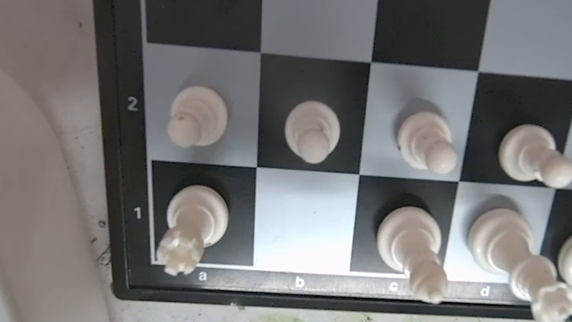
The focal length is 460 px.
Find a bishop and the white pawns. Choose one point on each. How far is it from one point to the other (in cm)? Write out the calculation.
Bishop: at (409, 235), depth ~ 13.8 cm
White pawns: at (314, 129), depth ~ 13.0 cm
Difference across the image ~ 4.0 cm
Depth difference = 13.8 - 13.0 = 0.8 cm
Distance = sqrt(difference across the image**2 + depth difference**2) = sqrt(4.0**2 + 0.8**2) = 4.1 cm
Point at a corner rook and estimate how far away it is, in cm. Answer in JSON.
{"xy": [196, 215], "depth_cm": 13.5}
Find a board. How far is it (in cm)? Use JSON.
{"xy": [104, 80], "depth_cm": 13.2}
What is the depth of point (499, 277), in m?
0.157
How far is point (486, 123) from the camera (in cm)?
14.0
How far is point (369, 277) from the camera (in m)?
0.154
